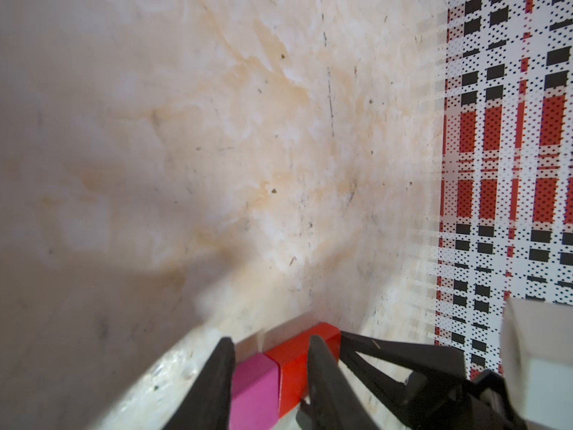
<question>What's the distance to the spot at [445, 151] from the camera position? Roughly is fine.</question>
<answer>Close to 0.51 meters.</answer>
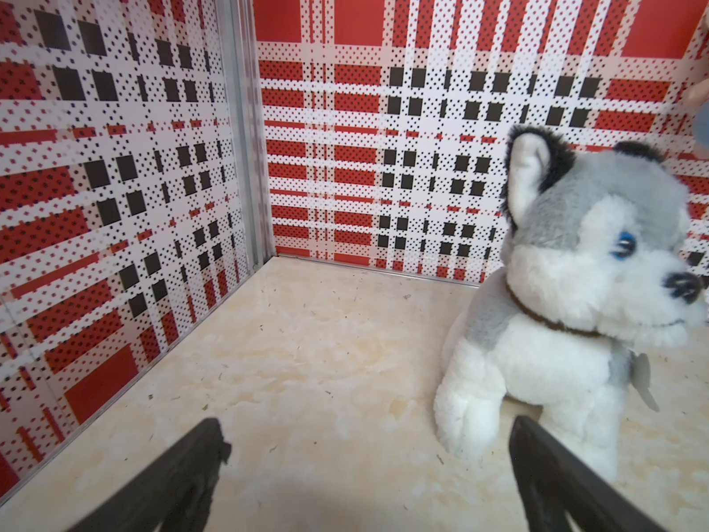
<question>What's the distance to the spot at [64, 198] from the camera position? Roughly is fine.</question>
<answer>Close to 0.26 meters.</answer>
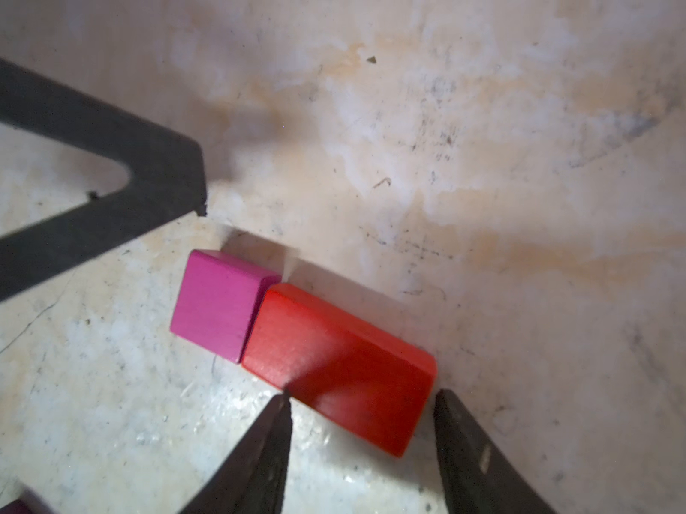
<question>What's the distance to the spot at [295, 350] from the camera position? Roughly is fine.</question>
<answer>Close to 0.10 meters.</answer>
